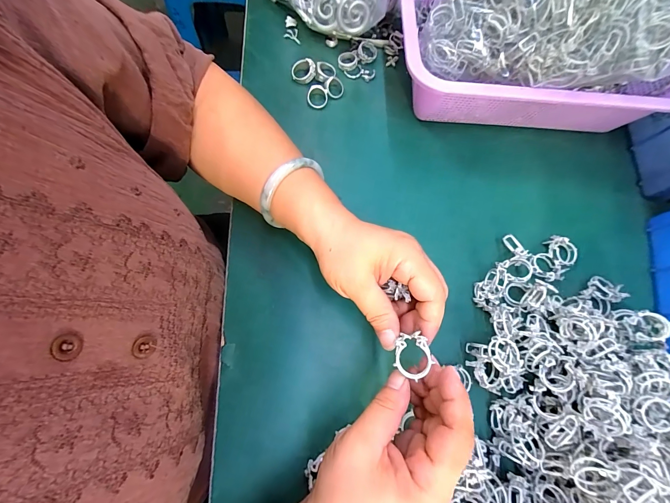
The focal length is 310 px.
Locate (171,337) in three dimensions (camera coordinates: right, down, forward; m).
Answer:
(-0.104, 0.054, 0.194)

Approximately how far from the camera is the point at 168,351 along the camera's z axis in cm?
19.0

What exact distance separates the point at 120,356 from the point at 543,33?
16.16 inches

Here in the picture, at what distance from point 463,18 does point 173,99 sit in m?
0.28

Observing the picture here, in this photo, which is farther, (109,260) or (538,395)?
(538,395)

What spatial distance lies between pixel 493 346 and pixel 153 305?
0.870 feet

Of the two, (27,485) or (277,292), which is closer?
(27,485)

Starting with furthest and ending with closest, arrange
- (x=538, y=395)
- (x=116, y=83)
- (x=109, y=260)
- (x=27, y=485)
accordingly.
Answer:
1. (x=538, y=395)
2. (x=116, y=83)
3. (x=109, y=260)
4. (x=27, y=485)

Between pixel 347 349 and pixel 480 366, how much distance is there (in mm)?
116

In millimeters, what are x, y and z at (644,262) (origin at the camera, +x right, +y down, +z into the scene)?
(342, 12, 338)

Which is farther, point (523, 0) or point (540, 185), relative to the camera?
point (540, 185)

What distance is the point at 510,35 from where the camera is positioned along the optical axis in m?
0.28

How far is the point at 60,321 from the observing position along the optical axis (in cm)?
15.1

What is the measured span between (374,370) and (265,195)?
0.18m

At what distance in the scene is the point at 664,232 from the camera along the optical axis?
325 millimetres

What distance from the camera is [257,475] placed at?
0.824 feet

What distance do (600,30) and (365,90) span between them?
21.9 cm

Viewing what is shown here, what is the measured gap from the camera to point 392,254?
0.21 meters

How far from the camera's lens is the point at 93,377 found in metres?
0.16

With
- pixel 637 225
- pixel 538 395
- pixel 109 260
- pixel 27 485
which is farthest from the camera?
pixel 637 225

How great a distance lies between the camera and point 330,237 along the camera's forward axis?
0.23m

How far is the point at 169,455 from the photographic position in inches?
7.16

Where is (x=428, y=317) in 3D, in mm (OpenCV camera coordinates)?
(66, 46, 213)
